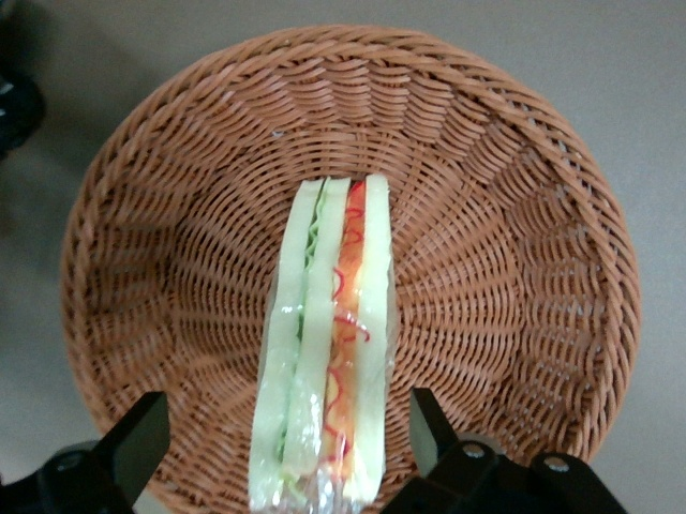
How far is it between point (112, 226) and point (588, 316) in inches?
9.74

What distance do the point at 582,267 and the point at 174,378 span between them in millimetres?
245

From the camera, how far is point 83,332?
223 millimetres

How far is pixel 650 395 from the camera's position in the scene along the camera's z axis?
0.261 meters

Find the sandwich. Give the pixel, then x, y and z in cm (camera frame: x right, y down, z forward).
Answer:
[327,343], at (-0.7, 3.2, 16.7)

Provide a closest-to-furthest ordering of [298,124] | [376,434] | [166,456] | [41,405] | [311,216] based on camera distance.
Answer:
[376,434], [311,216], [298,124], [166,456], [41,405]

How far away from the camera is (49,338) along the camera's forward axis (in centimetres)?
28.8

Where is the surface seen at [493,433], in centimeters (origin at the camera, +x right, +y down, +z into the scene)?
(8.9, 10.3, 25.0)

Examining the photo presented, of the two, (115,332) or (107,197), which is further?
(115,332)

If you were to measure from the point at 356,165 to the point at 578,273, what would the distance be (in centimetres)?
12.6

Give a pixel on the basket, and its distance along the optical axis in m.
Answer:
[513, 161], 0.200 m

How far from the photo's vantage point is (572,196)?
18.5cm

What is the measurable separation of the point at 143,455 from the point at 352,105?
6.94 inches

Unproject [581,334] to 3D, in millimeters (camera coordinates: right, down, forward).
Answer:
(120, 37, 211)

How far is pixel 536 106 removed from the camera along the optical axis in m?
0.178

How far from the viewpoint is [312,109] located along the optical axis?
217 mm

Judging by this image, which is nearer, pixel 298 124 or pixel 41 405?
pixel 298 124

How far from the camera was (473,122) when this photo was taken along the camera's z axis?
0.643 ft

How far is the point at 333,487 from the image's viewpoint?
0.144 metres
